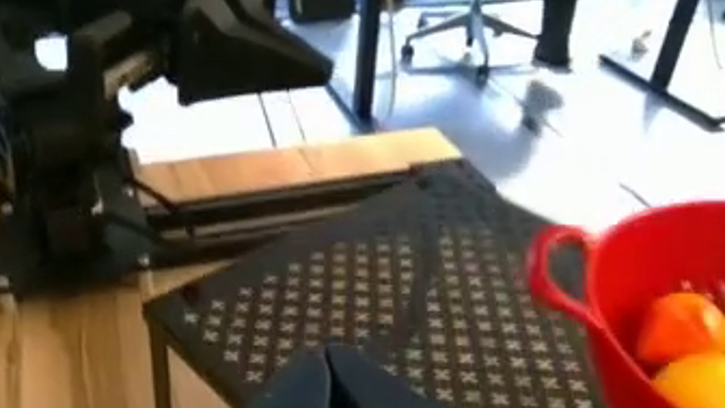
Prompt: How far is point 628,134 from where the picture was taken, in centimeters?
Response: 284.7 centimeters

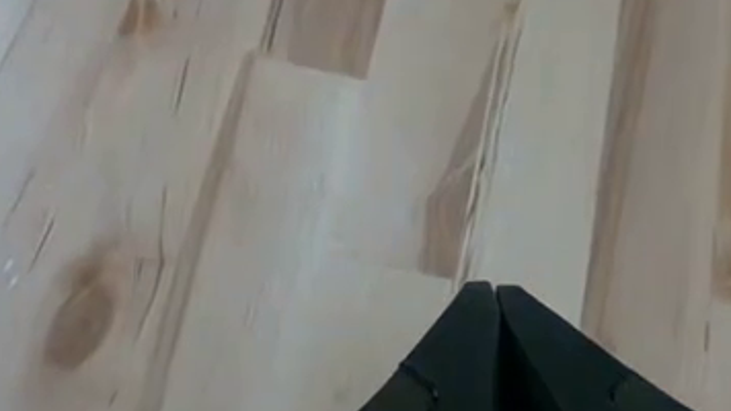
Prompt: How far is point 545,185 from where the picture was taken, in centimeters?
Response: 23.2 centimeters

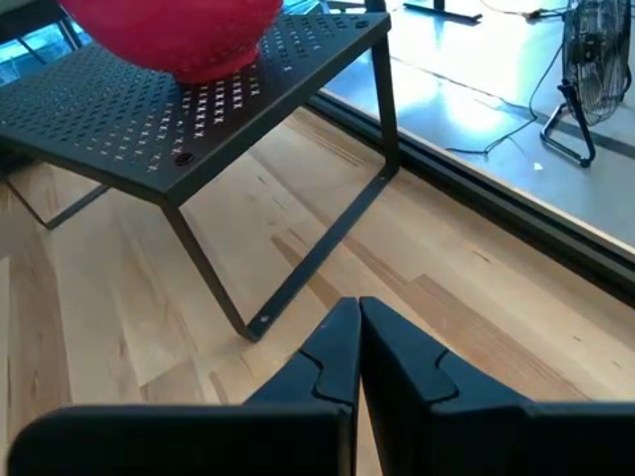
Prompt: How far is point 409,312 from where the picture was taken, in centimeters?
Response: 28.3 centimeters

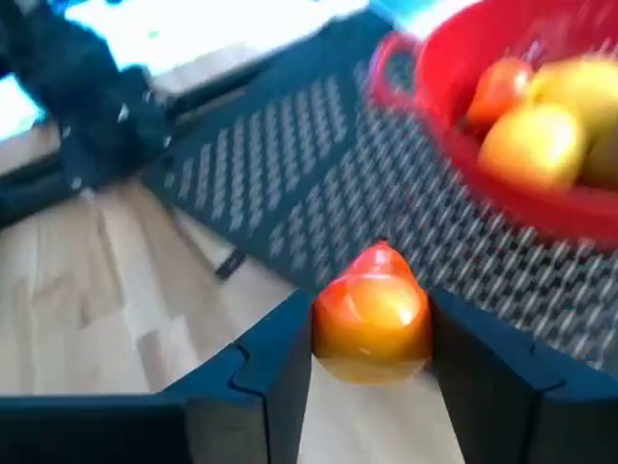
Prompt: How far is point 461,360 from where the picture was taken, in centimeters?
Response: 8.0 centimeters

